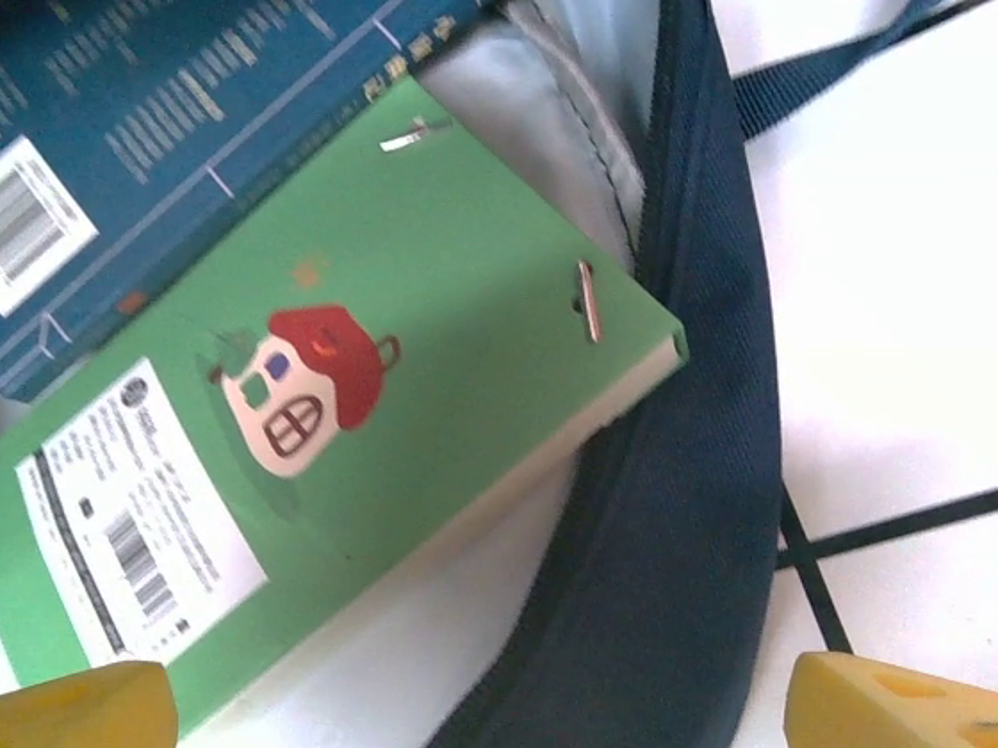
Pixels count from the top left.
<question>Seen from in front of a backlit sign showing this photo, does the blue book at (125, 143) appear to the left or right of the small green book at (321, 410)? Return JSON.</question>
<answer>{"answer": "left"}</answer>
<question>Tap the small green book at (321, 410) on its left side, camera view. Does the small green book at (321, 410) end up closer or farther, relative to the blue book at (125, 143)? Return JSON.</question>
<answer>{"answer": "farther"}</answer>
